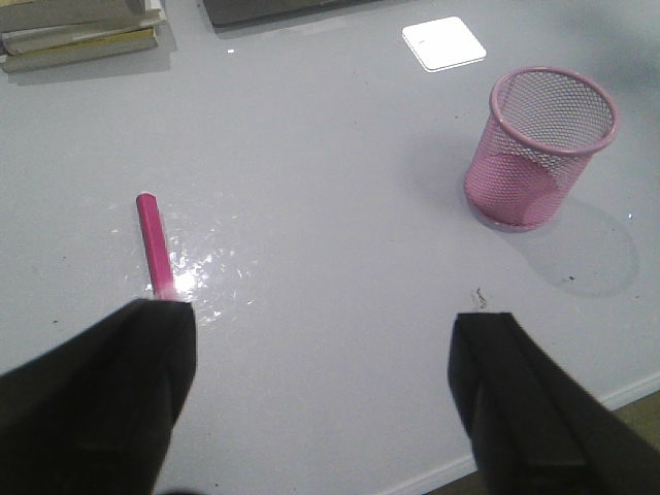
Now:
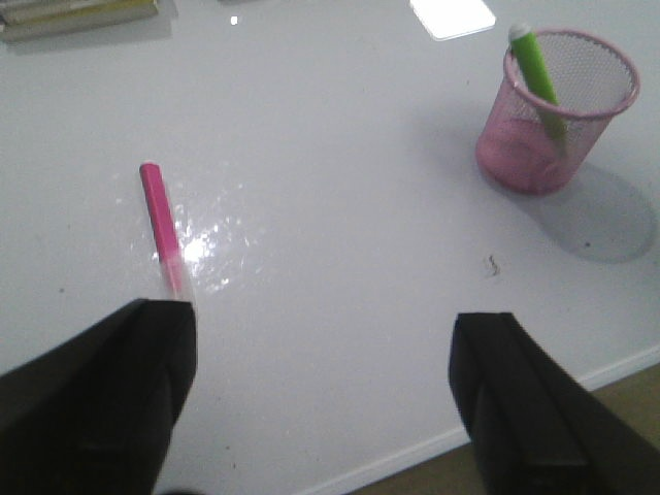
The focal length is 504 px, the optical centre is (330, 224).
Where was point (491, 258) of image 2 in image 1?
[478, 291]
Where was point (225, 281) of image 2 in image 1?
[217, 312]
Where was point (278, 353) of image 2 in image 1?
[269, 385]
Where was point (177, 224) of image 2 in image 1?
[172, 255]
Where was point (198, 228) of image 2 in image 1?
[192, 259]
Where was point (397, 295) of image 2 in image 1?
[386, 327]
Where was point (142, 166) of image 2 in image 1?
[139, 197]
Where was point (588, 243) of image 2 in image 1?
[572, 277]
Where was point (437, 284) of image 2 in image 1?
[426, 316]
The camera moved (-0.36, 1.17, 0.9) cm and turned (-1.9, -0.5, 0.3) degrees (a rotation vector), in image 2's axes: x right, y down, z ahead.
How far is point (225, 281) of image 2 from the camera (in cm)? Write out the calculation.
Match in image 1: (217, 312)
Lens distortion: small
With the camera's turn undone = (217, 312) rotated by (1.9, 0.5, -0.3) degrees = (223, 295)
Shift in y = 295 − 281 = 14 px
Pixels from centre = 295 − 224 = 71 px
Depth = (focal length × move down − pixels from centre × move ahead) / shift = (504 × 1.17 − 71 × 0.9) / 14 = (589.68 − 63.9) / 14 = 525.78 / 14 = 37.6 cm
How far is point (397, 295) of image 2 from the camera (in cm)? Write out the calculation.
Match in image 1: (386, 327)
Lens distortion: small
With the camera's turn undone = (386, 327) rotated by (1.9, 0.5, -0.3) degrees = (391, 309)
Shift in y = 309 − 295 = 14 px
Pixels from centre = 309 − 224 = 85 px
Depth = (focal length × move down − pixels from centre × move ahead) / shift = (504 × 1.17 − 85 × 0.9) / 14 = (589.68 − 76.5) / 14 = 513.18 / 14 = 36.7 cm
